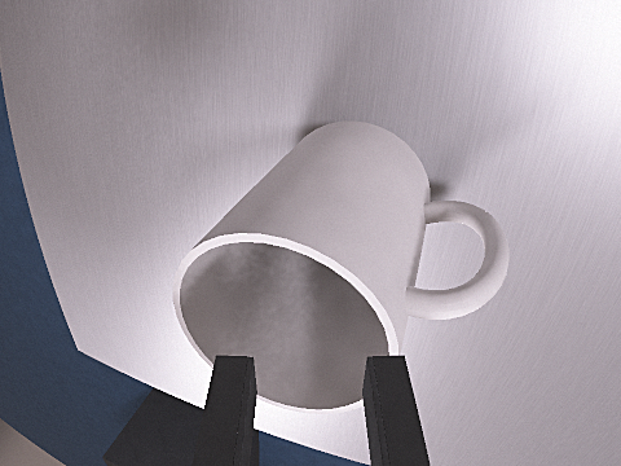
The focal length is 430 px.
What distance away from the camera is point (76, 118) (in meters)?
0.273

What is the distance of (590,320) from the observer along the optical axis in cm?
22.5

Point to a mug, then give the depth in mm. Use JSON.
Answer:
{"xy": [303, 303], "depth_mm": 214}

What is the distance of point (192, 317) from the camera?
0.160m

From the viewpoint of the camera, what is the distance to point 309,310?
0.692 feet

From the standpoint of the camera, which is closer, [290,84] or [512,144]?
[512,144]

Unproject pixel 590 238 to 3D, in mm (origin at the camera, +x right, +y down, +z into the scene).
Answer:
(153, 3, 201)

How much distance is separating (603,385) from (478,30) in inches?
9.86

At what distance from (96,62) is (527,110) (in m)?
0.257

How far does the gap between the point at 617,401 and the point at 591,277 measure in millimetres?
125

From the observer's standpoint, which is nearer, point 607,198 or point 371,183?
point 371,183

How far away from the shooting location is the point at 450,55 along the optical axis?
0.182 meters

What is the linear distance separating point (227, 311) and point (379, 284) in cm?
8.1

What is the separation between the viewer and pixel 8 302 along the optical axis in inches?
82.37

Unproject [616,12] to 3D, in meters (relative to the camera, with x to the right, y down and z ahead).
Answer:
(0.140, -0.100, 0.143)

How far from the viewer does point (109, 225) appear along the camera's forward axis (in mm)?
317

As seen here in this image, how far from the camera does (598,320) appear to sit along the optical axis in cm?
22.3
